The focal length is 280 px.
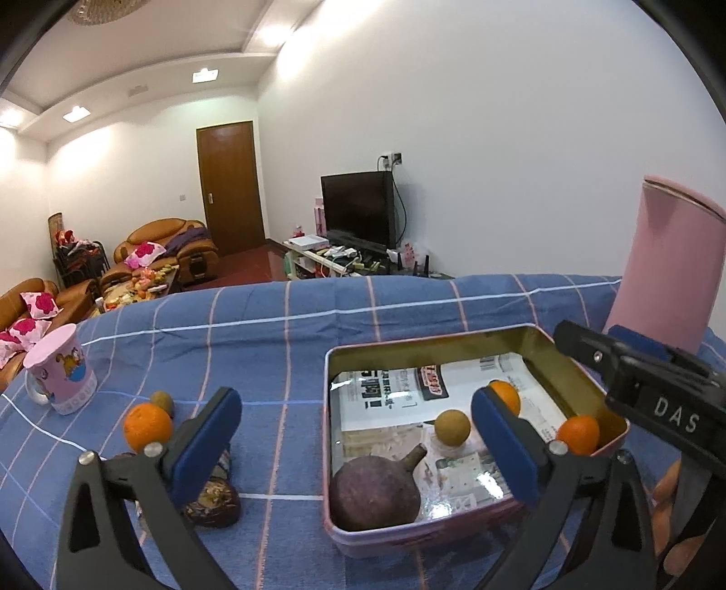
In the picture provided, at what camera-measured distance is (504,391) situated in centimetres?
17.8

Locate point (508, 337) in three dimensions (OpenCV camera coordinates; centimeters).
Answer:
(14.7, 2.6, 23.7)

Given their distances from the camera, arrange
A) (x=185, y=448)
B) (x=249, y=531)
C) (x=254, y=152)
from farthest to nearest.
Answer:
(x=254, y=152), (x=249, y=531), (x=185, y=448)

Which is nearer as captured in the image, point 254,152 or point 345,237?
point 345,237

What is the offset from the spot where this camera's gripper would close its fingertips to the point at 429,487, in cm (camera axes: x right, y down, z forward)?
(4.8, 8.0, 1.9)

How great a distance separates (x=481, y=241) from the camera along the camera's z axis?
45.87 inches

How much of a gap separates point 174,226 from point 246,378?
3823mm

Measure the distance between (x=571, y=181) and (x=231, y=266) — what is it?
3.69 m

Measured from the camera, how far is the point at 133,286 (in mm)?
1530

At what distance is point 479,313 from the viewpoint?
0.884 ft

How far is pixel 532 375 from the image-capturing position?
0.23 meters

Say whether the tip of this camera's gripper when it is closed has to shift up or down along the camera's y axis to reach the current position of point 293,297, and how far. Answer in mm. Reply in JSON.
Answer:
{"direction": "up", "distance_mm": 48}

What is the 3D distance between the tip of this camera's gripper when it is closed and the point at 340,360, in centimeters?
9.8

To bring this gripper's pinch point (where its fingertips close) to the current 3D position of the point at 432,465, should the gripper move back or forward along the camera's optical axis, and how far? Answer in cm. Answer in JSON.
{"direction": "forward", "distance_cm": 3.4}

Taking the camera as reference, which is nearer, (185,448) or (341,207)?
(185,448)

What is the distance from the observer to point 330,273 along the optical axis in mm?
1800

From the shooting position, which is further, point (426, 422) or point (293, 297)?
point (293, 297)

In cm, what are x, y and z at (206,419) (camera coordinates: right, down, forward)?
(-5.0, 3.7, 7.9)

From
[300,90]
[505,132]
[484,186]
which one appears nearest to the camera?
[505,132]

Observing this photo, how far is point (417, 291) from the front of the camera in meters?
0.29

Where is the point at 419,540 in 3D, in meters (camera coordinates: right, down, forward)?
(0.032, 0.113, 0.099)

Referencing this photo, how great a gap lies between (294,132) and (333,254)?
1760 millimetres

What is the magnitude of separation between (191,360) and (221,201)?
13.727 ft

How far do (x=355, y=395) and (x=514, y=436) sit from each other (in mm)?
167

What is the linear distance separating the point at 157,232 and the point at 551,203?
4031 millimetres

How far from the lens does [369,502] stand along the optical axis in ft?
0.34

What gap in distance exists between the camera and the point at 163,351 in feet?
0.89
